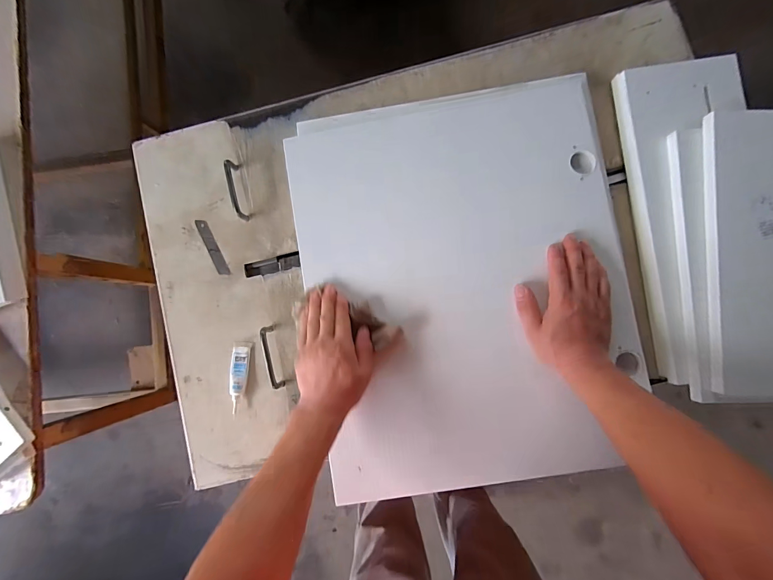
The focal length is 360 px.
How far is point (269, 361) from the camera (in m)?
0.532
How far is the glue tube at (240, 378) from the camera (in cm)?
54.9
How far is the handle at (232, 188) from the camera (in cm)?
56.0
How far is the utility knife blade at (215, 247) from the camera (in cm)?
57.4
